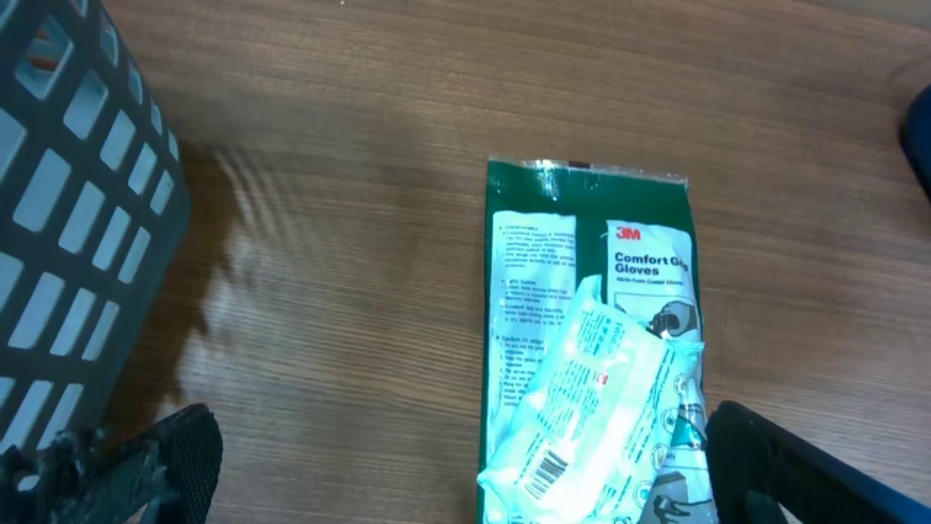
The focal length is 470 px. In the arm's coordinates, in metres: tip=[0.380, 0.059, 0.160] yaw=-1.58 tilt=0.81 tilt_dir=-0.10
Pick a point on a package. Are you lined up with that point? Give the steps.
Package: at (579, 453)
Going straight down, the gripper lands at: (433, 433)
Error right in the picture ≈ 0.069 m
Error up in the picture ≈ -0.009 m
Picture right, in the arm's axes = (cos(yaw), sin(yaw)) = (cos(-1.58), sin(-1.58)) = (-0.009, -1.000)
Picture up, in the arm's axes = (-sin(yaw), cos(yaw)) = (1.000, -0.009)
Move = error right · picture right + error up · picture up = 0.069 · (-0.009, -1.000) + (-0.009) · (1.000, -0.009) = (-0.010, -0.069) m
Goal = tip + move = (0.380, 0.059) + (-0.010, -0.069) = (0.370, -0.010) m
Length of the move = √((-0.010)² + (-0.069)²) = 0.070 m
Lined up (within 0.02 m)? 0.070 ≥ 0.02, so no
